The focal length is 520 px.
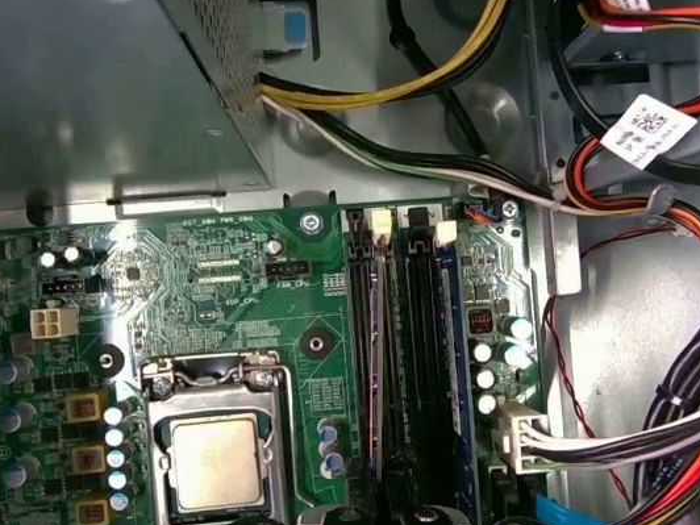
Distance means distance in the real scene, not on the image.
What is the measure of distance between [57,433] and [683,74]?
0.886ft

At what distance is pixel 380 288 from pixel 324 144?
62mm

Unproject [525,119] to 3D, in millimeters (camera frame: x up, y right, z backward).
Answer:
(56, 69, -205)

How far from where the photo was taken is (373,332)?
7.01 inches

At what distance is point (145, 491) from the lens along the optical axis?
18.2 cm

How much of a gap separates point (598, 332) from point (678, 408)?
6.4 cm

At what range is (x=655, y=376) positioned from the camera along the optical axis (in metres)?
0.209

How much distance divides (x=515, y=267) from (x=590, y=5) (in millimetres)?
87

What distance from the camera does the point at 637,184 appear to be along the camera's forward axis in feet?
0.583

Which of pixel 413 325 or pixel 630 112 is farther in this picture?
pixel 413 325

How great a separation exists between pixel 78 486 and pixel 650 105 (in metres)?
0.209

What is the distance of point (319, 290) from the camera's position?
0.188 metres

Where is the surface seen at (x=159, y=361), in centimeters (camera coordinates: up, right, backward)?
(-3.5, -6.7, -18.2)

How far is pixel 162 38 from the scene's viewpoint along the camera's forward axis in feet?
0.245

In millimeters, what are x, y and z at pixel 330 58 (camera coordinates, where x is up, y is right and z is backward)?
(79, -7, -204)

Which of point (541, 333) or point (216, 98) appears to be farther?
point (541, 333)

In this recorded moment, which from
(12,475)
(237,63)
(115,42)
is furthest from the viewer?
(12,475)

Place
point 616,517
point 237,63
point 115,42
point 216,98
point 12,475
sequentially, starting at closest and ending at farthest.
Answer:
point 115,42
point 216,98
point 237,63
point 12,475
point 616,517

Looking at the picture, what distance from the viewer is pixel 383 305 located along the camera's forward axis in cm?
18.0

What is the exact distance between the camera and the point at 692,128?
0.120 metres

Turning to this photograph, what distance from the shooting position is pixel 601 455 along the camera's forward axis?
0.148 meters

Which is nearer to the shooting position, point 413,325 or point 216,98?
point 216,98

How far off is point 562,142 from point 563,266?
48 mm
